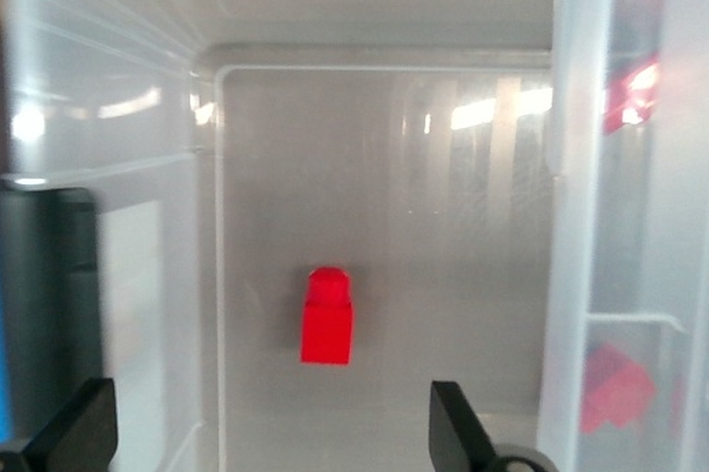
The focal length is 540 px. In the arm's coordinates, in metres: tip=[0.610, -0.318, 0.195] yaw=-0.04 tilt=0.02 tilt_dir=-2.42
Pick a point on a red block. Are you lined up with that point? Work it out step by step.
Red block: pixel (326, 321)
Where the gripper would land: (294, 273)
Error right in the picture ~ 0.021 m
Error up in the picture ~ -0.022 m
Picture right, in the arm's axes = (cos(yaw), sin(yaw)) = (cos(-0.04), sin(-0.04)) = (0.999, -0.040)
Picture up, in the arm's axes = (-sin(yaw), cos(yaw)) = (0.040, 0.999)
Move = error right * picture right + error up * picture up = 0.021 * (0.999, -0.040) + (-0.022) * (0.040, 0.999) = (0.020, -0.023) m
Target = tip + move = (0.610, -0.318) + (0.020, -0.023) = (0.630, -0.341) m
Length of the move = sqrt(0.020**2 + (-0.023)**2) = 0.030 m
Lined up (within 0.02 m)? 0.030 >= 0.02, so no
